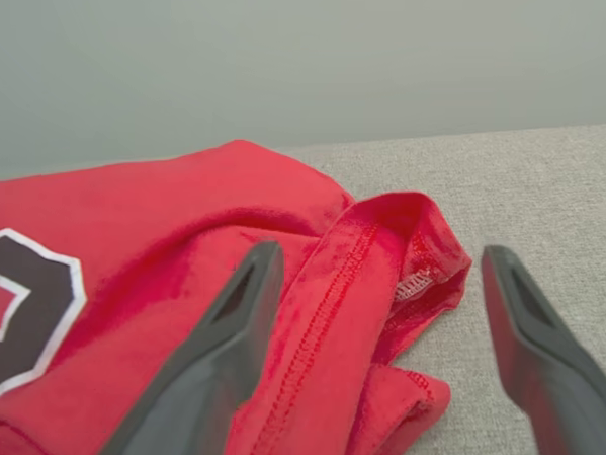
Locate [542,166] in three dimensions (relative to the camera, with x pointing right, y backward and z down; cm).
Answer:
(16.0, -31.3, -4.0)

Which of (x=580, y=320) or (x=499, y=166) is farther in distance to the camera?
(x=499, y=166)

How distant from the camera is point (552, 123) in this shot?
584 millimetres

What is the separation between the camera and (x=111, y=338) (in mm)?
136

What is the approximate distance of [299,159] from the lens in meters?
0.37

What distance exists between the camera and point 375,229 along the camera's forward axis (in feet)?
0.63

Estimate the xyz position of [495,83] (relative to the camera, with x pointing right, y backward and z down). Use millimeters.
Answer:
(228, -561, -171)

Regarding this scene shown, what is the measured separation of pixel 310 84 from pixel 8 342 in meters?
0.49

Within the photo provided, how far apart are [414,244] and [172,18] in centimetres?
47.1

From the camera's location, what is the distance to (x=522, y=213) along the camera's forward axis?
270 mm

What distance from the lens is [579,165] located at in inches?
12.20

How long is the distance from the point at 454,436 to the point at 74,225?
14.8cm

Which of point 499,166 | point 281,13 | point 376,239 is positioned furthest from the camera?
point 281,13

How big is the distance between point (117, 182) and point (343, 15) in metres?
0.41

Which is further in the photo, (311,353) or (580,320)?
(580,320)

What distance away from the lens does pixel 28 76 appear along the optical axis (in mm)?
619

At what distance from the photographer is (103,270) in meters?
0.16

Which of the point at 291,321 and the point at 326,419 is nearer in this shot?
the point at 326,419

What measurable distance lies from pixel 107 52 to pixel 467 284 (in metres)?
0.52

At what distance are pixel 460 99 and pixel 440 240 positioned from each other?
440 mm

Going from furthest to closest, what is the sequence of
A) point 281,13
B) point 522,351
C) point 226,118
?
point 226,118 > point 281,13 > point 522,351

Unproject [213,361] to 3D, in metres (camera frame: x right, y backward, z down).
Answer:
(-0.014, -0.080, 0.021)

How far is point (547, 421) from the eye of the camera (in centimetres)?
7.0
